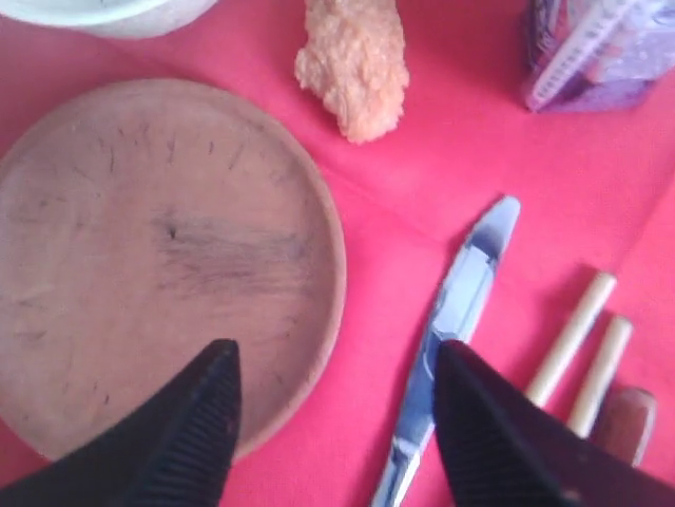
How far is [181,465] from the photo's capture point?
0.079m

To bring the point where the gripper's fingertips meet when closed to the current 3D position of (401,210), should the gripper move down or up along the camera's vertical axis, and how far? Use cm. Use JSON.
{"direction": "up", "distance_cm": 4.2}

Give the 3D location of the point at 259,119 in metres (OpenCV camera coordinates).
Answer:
(-0.029, -0.044, 0.204)

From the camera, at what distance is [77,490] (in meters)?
0.063

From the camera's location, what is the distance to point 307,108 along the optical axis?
21.5cm

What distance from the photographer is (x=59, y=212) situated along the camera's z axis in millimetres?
214

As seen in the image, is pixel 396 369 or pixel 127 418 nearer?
pixel 127 418

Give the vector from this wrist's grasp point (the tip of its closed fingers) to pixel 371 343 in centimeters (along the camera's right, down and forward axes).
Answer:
(1.2, 0.9, 8.0)

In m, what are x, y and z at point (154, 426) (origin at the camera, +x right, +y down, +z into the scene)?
(-0.028, 0.030, 0.080)

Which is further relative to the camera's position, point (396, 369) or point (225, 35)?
point (225, 35)

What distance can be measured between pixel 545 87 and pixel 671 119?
0.055 meters

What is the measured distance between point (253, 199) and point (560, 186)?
4.68 inches

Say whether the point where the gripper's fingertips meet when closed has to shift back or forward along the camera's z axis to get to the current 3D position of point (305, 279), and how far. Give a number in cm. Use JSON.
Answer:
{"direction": "forward", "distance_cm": 7.8}

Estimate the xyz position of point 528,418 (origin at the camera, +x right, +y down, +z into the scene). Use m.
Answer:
(0.031, 0.030, 0.084)

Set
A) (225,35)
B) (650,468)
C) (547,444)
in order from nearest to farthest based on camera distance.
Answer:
(547,444), (650,468), (225,35)

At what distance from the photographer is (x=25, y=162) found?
0.703ft

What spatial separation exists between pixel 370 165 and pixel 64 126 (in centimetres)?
12.6

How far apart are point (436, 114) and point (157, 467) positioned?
0.173 metres

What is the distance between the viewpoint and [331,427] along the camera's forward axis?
0.197 metres

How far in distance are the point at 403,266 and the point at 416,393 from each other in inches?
1.87

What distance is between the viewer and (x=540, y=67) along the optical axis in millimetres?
186

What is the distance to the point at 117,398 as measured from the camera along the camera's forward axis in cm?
20.1

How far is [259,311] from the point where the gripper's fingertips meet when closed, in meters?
0.085

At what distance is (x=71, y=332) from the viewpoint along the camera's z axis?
0.207m

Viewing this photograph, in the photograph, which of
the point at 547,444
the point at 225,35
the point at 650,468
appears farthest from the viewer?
the point at 225,35

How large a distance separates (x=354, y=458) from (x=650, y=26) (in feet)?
0.553
